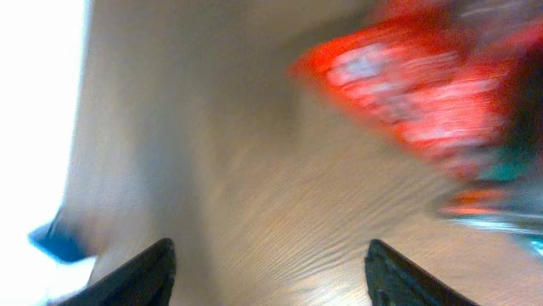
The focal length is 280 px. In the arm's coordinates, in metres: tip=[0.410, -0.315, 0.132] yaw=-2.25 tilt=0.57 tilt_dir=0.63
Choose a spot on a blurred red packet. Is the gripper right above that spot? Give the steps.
Blurred red packet: pixel (407, 85)
Spot straight below the gripper: (365, 155)
Offset right in the picture ≈ 0.026 m
Offset up in the picture ≈ 0.053 m
Picture right, in the arm's axes = (cos(yaw), sin(yaw)) = (cos(-2.25), sin(-2.25)) = (-0.628, -0.778)
Picture up, in the arm's axes = (-sin(yaw), cos(yaw)) = (0.778, -0.628)
Move = offset right × picture right + offset up × picture up = 0.026 × (-0.628, -0.778) + 0.053 × (0.778, -0.628) = (0.025, -0.054) m
New position = tip + move = (0.410, -0.315) + (0.025, -0.054) = (0.435, -0.369) m
Length of the move = √(0.025² + (-0.054)²) = 0.060 m
Lined up (within 0.02 m)? 0.060 ≥ 0.02, so no
